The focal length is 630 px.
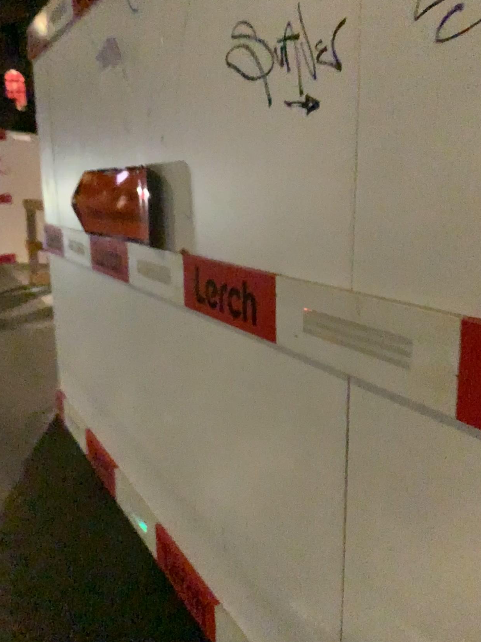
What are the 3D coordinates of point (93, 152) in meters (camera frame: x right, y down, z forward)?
(-0.58, -0.66, 2.46)

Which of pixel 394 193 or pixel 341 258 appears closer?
pixel 394 193

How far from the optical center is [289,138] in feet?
4.02

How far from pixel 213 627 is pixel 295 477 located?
744 millimetres

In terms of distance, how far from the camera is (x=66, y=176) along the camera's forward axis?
2826mm

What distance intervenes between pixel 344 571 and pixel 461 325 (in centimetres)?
61

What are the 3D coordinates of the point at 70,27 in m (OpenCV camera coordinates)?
(-0.69, -1.18, 2.52)

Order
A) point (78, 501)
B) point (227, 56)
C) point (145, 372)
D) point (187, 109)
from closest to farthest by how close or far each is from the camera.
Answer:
1. point (227, 56)
2. point (187, 109)
3. point (145, 372)
4. point (78, 501)

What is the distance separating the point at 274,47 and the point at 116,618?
5.54 feet

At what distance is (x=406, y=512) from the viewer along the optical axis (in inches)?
41.0

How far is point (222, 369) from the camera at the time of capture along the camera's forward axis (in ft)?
5.29

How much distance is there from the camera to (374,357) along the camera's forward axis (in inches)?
40.7

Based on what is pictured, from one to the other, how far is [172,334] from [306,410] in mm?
725

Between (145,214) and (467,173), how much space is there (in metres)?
1.26

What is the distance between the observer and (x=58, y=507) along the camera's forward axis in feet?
8.59

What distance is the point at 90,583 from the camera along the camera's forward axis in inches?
83.6

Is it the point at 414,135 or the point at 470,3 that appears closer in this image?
the point at 470,3

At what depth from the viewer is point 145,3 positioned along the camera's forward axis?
179 centimetres

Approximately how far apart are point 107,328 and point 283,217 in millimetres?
1430

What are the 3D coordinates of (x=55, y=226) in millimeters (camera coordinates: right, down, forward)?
(-884, -452, 2995)

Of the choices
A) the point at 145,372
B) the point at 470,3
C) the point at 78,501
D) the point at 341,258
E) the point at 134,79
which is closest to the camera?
the point at 470,3

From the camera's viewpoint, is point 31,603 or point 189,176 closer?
point 189,176

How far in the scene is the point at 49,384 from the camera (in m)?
4.14
